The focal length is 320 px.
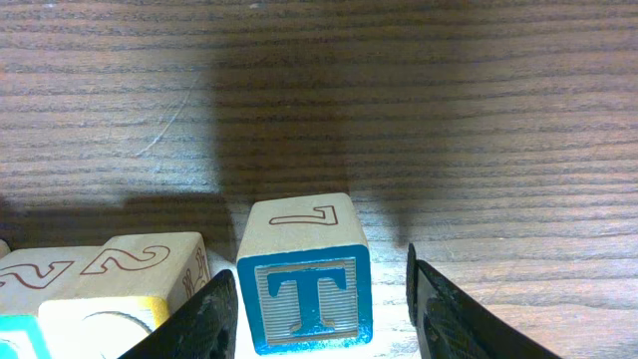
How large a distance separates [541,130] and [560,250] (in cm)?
4.5

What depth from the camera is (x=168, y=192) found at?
0.319ft

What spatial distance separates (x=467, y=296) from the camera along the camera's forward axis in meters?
0.073

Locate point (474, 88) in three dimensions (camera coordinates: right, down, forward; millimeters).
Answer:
(45, -25, 91)

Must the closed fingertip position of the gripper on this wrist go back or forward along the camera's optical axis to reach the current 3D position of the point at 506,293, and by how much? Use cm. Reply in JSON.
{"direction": "forward", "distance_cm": 2.1}

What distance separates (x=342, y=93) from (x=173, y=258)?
6.5 cm

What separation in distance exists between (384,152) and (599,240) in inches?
3.29

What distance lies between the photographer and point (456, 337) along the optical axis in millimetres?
67

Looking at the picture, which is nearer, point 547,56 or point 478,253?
point 547,56

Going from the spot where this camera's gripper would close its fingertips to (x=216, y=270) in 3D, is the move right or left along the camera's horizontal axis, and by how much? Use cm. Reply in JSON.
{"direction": "left", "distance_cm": 3.3}

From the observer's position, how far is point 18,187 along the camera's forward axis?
9.5 cm

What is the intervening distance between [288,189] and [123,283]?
4.9 cm

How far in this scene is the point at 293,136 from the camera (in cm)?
9.3

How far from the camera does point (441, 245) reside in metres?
0.108

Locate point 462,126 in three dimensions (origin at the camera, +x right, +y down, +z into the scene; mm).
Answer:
(43, -15, 95)

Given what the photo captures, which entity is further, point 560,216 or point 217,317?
point 560,216

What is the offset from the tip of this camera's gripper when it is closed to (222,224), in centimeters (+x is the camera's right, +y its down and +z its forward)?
(-2.9, -2.0, 0.7)

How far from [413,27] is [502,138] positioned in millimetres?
43

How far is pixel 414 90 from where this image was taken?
0.297 ft

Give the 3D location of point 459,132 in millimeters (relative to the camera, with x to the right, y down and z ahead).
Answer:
(42, -14, 95)

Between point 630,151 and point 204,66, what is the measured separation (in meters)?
0.130

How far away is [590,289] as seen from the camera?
11.7cm

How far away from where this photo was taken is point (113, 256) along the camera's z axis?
3.56 inches

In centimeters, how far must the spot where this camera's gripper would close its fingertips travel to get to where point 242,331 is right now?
4.0

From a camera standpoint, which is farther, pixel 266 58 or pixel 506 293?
pixel 506 293
